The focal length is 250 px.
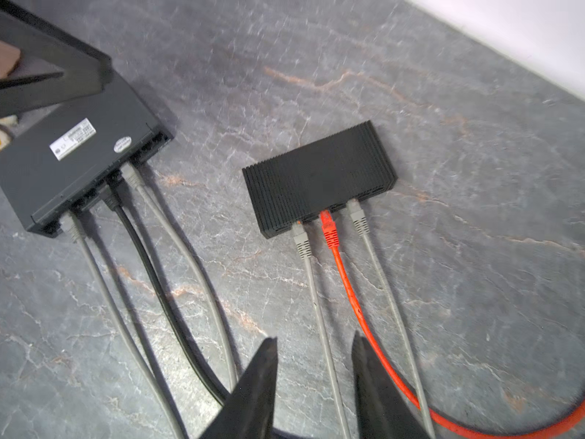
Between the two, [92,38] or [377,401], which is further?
[92,38]

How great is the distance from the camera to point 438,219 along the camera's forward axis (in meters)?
0.238

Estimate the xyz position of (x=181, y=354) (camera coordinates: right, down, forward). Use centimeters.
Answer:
(-10.1, 11.6, 24.3)

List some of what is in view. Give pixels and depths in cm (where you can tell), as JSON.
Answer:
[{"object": "small ribbed black switch", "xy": [318, 182], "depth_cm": 23.5}, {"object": "grey cable", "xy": [317, 304]}, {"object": "larger black switch", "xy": [73, 167], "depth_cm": 27.5}, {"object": "red plug", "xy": [329, 228], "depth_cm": 23.2}]

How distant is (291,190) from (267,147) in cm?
7.2

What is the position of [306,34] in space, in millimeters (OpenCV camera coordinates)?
(20, -224, 310)

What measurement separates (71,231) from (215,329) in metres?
0.173

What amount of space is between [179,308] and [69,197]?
15.4 centimetres

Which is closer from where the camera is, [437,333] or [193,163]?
[437,333]

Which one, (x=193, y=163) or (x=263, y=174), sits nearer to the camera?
(x=263, y=174)

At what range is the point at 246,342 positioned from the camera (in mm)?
237

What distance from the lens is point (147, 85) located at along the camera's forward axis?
1.051 feet

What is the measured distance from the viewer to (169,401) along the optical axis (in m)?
0.235

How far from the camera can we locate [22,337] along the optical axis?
0.266 m

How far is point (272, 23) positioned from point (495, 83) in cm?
28.6

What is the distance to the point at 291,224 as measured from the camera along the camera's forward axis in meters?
0.238

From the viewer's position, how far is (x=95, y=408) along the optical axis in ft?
0.795

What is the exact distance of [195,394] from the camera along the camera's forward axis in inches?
9.18
